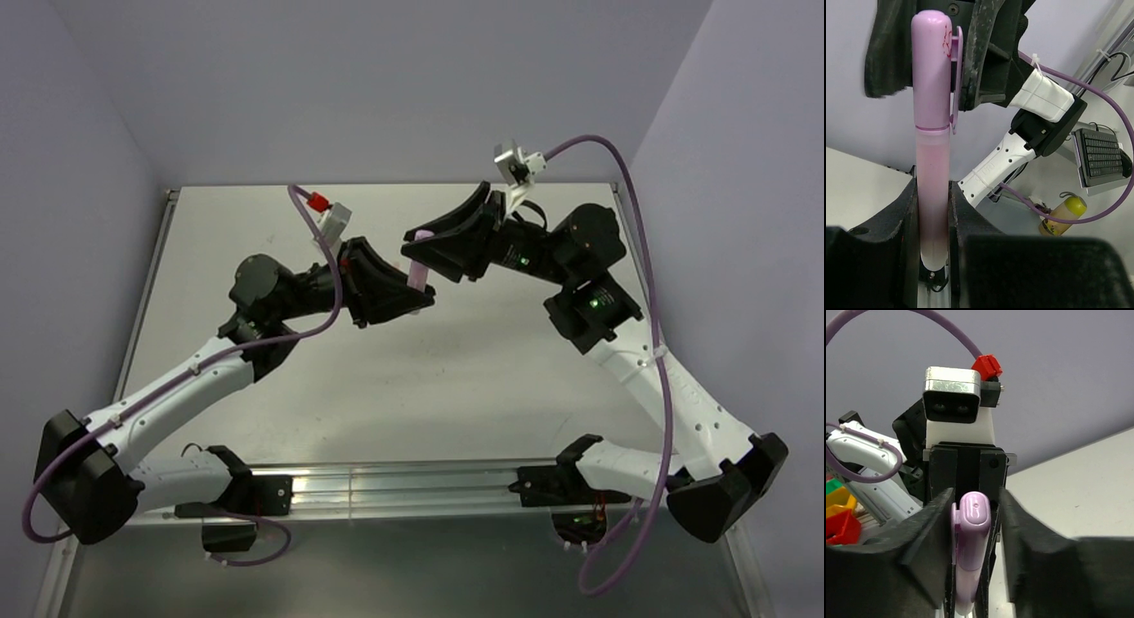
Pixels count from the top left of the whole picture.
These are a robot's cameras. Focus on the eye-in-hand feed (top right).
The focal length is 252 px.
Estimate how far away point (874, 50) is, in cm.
7.8
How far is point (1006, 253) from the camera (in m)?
0.033
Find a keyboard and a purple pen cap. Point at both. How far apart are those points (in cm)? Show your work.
Keyboard: pixel (1102, 157), depth ≈ 69.3 cm
Purple pen cap: pixel (932, 70), depth ≈ 8.6 cm
Gap in the image plane ≈ 43.8 cm
Depth gap = 69.3 − 8.6 = 60.7 cm
Straight-line distance = √(gap in the image plane² + depth gap²) = √(43.8² + 60.7²) = 74.9 cm
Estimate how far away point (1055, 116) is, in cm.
41.8
